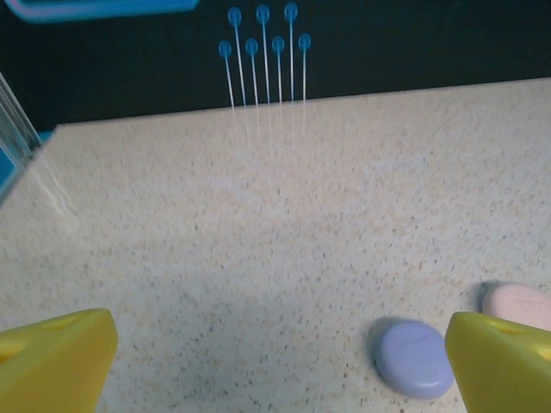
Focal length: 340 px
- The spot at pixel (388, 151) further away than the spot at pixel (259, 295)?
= Yes.
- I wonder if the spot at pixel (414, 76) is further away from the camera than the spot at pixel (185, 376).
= Yes.
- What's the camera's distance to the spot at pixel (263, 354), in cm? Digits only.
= 23.5
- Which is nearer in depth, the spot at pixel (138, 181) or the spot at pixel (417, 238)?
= spot at pixel (417, 238)
